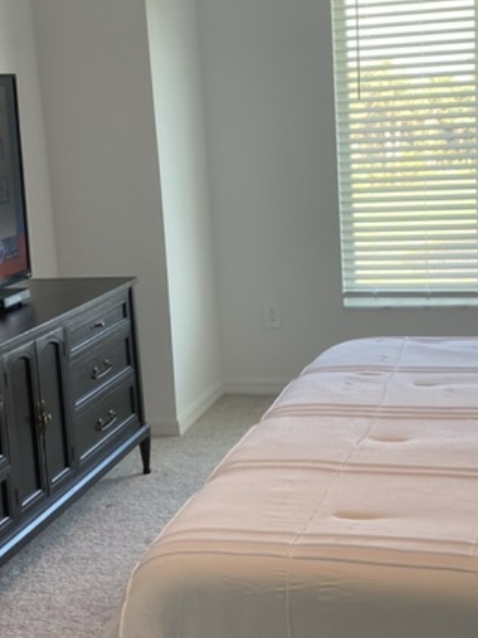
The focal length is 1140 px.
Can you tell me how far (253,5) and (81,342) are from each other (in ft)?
7.40

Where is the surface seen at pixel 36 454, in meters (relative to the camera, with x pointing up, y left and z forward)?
(-0.44, 0.65, 3.70)

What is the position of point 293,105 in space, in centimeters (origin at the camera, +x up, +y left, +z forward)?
(104, -26, 554)

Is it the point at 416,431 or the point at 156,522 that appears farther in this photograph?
the point at 156,522

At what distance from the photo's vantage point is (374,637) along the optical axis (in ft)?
6.68

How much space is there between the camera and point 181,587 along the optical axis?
2147 mm

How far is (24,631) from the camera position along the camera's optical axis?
332cm

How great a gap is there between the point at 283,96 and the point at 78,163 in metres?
1.10

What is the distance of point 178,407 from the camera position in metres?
5.19

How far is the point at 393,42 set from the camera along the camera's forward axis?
17.7ft

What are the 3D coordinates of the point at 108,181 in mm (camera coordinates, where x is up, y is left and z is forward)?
(609, 579, 5068)

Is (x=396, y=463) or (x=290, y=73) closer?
(x=396, y=463)

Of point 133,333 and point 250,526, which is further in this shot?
point 133,333

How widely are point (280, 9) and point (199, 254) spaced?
1235 millimetres

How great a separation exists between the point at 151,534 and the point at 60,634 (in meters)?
0.73

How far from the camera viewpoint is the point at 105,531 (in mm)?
4027

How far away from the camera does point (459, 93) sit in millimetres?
5376

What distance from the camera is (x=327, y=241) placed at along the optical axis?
563 cm

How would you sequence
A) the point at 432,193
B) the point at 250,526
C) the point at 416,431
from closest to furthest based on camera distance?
the point at 250,526 → the point at 416,431 → the point at 432,193

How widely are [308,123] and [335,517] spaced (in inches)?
137

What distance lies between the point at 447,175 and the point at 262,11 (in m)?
1.19

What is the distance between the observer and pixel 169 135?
5144 mm

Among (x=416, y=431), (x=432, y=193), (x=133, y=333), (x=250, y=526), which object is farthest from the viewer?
(x=432, y=193)
